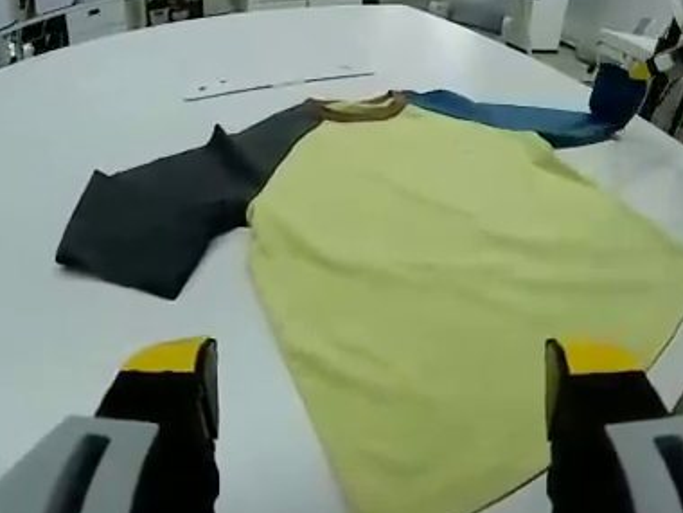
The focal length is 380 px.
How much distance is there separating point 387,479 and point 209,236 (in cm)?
20.9

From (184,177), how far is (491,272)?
277 mm

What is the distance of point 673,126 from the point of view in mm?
1189

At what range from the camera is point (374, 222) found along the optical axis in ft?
0.96

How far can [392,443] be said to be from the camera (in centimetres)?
18.1

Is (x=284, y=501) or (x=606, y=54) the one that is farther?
(x=606, y=54)

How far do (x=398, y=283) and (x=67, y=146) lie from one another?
1.452 ft

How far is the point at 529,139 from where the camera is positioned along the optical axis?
1.256 ft

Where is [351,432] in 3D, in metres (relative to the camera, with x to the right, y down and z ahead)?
(0.003, 0.094, 0.186)

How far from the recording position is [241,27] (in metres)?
0.76

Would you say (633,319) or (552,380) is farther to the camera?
(633,319)

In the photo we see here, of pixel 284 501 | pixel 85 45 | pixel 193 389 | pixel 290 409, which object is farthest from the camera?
pixel 85 45

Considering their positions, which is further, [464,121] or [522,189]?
[464,121]

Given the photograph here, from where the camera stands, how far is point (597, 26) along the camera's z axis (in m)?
3.18

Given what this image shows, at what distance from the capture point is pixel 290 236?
280mm

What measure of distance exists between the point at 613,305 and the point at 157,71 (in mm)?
728

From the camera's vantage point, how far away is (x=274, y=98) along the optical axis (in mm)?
477

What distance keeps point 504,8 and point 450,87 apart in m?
2.49

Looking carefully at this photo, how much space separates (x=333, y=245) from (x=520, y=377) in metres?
0.16

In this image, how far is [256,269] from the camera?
263mm

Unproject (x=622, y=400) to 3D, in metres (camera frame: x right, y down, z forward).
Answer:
(0.065, 0.039, 0.069)

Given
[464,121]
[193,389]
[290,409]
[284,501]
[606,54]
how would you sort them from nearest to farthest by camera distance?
[193,389] → [284,501] → [290,409] → [464,121] → [606,54]

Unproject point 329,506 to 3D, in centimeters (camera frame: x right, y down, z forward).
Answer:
(-0.9, 12.5, 15.9)
